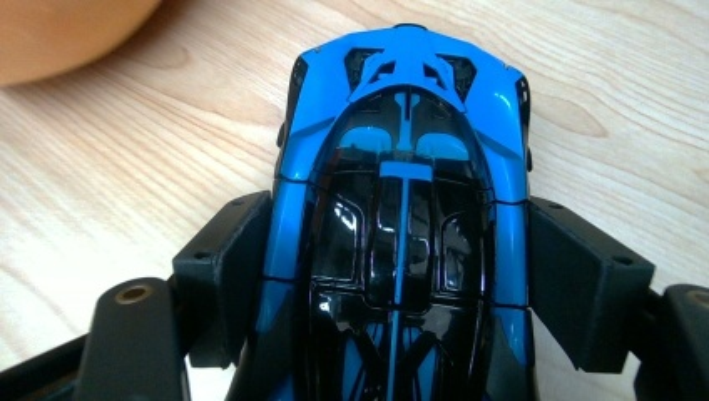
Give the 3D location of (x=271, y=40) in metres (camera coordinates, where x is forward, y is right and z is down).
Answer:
(0.145, -0.032, -0.064)

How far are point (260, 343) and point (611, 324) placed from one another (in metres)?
0.07

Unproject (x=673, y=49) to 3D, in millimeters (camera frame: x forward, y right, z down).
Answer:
(131, 116, -55)

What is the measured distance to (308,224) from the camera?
0.269ft

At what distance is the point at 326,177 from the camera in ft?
0.28

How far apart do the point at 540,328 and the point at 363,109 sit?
0.263 feet

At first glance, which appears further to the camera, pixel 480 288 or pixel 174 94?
pixel 174 94

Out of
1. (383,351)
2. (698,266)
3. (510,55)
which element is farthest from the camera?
(510,55)

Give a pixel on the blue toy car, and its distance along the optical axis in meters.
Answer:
[402,219], 0.079 meters

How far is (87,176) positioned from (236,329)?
0.10 m

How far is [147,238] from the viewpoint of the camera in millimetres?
123

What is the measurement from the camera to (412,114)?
0.09 m

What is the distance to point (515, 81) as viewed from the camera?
8.9 centimetres

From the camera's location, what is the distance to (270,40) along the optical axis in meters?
0.14

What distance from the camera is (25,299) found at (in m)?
0.12

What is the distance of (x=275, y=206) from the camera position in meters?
0.08

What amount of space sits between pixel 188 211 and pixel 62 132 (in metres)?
0.06

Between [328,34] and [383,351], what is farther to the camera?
[328,34]
